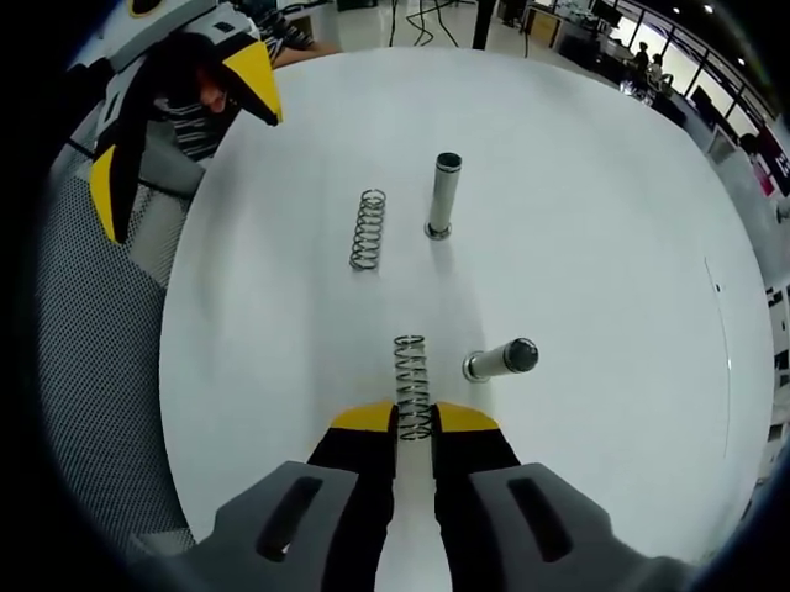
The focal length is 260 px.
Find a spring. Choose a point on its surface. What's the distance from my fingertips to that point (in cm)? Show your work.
Where the fingertips would meet: pixel (412, 413), depth ≈ 12.5 cm
Spring: pixel (412, 385), depth ≈ 12.6 cm
Ahead = object depth - fingertip depth = 12.6 - 12.5 = 0.1 cm
Right of the fingertips ≈ 0.0 cm
Down from the fingertips ≈ -1.6 cm
Total distance = sqrt(ahead^2 + right^2 + down^2) = sqrt(0.1^2 + 0.0^2 + (-1.6)^2) = 1.6 cm
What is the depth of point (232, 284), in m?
0.15
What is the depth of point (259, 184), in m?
0.18
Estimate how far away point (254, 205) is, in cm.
17.2
